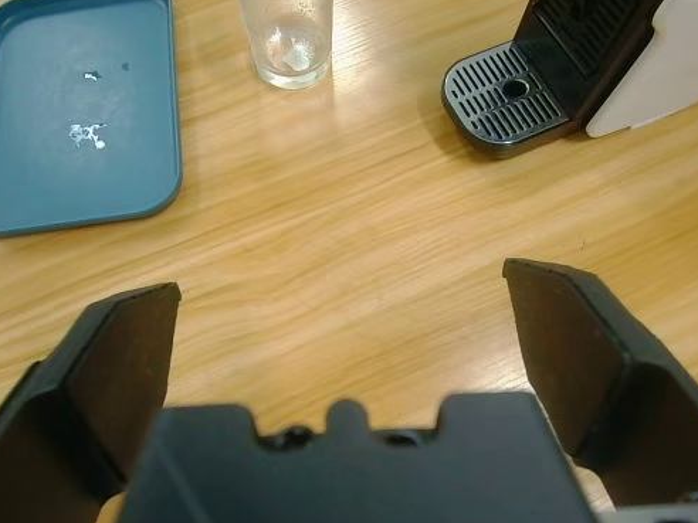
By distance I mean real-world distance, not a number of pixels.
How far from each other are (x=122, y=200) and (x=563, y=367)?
0.33 m

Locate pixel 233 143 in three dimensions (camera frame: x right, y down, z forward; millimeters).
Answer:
(-93, -94, 351)

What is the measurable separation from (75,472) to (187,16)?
1.399 feet

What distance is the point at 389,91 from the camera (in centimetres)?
37.3

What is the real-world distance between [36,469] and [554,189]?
1.172 ft

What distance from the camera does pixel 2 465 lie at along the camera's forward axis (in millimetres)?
59

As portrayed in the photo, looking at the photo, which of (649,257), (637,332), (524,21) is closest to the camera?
(637,332)

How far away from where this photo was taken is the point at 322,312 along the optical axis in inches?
11.71

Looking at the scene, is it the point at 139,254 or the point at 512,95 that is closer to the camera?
the point at 139,254

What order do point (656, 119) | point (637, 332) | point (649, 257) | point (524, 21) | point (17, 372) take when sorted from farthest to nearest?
point (656, 119), point (524, 21), point (649, 257), point (17, 372), point (637, 332)

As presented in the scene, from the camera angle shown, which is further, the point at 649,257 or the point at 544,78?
the point at 544,78

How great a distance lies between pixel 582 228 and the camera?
32.7 cm

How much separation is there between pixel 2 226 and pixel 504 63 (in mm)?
405

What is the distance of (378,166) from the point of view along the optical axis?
34.5cm

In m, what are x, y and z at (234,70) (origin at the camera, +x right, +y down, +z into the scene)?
(-0.098, -0.162, 0.379)

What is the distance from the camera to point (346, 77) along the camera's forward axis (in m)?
0.38

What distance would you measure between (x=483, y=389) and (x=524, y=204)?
146 mm

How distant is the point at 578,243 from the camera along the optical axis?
32.2 centimetres

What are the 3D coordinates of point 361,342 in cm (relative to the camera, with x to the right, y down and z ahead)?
(0.8, 5.6, 29.0)

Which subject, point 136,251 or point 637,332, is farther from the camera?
point 136,251

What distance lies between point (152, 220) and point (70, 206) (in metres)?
0.07

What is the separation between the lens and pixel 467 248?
0.32 metres

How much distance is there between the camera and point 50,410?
69 mm
